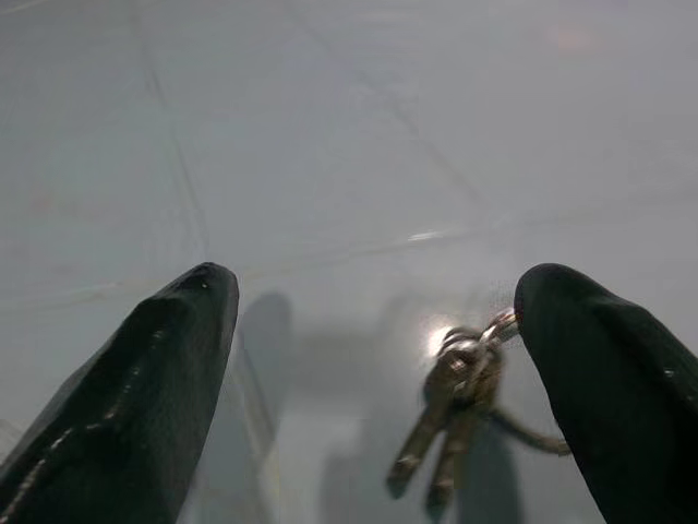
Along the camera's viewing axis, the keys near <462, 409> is 4.5 in out.
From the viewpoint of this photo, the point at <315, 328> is 5.3 in away.
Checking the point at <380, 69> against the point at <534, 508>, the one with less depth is the point at <534, 508>.
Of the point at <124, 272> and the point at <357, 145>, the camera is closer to the point at <124, 272>.
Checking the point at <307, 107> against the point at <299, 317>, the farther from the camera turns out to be the point at <307, 107>.
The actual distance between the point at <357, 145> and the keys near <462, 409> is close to 5.1 in.
